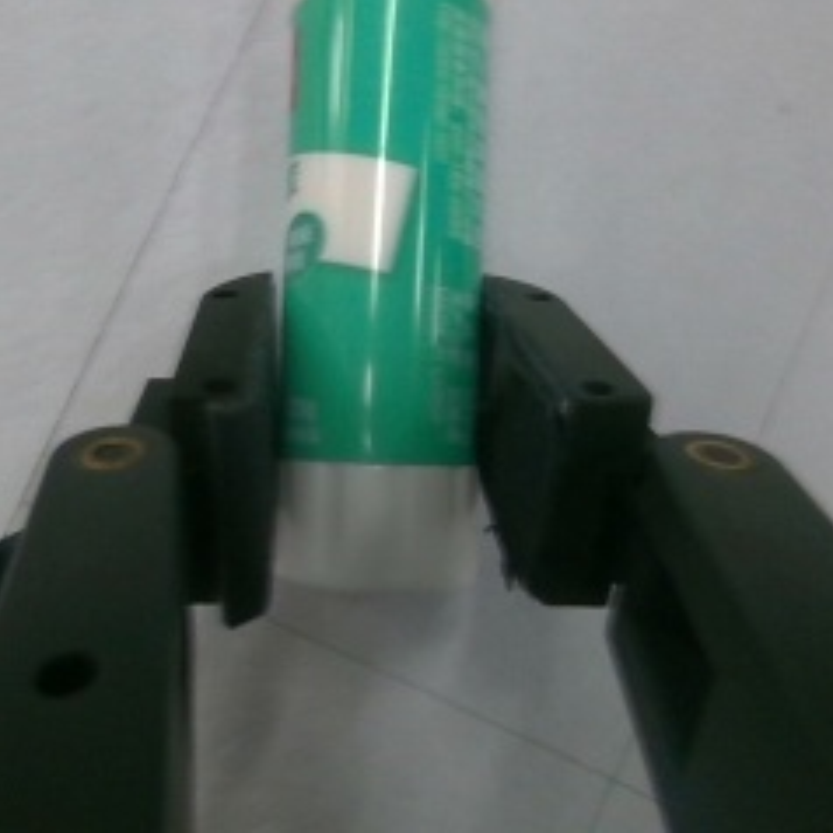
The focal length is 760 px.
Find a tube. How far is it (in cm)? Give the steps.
Position in the image: (386, 257)
Edges: (286, 289), (478, 293)
Size in the image = √((478 - 286)² + (293 - 289)²) = 192 px
Real size ≈ 2.3 cm
Depth = focal length × real size / size in the image = 760 × 2.3 / 192 = 9.1 cm
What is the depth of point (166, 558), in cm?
6.1
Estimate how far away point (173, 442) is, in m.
0.08
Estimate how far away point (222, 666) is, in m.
0.11
